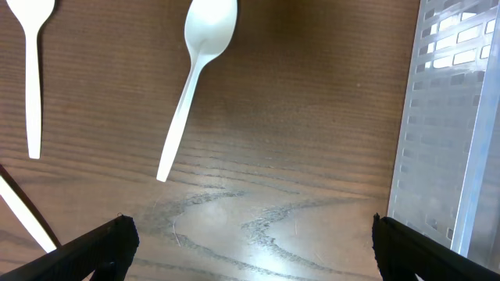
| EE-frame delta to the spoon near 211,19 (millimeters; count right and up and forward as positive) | (-31, +70, +149) |
